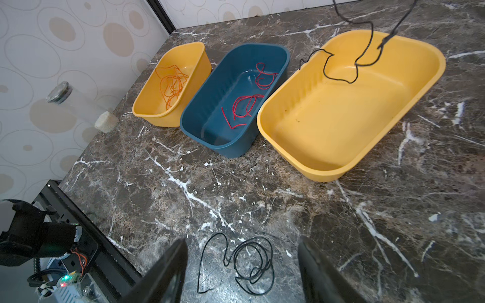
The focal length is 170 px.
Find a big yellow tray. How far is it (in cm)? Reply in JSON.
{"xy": [325, 173], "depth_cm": 20.6}
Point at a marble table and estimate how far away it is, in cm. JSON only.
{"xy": [157, 183], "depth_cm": 38.6}
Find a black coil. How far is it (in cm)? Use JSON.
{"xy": [252, 262], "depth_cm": 25.1}
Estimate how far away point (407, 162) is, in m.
0.236
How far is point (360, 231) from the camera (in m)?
0.222
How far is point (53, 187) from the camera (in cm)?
53.9
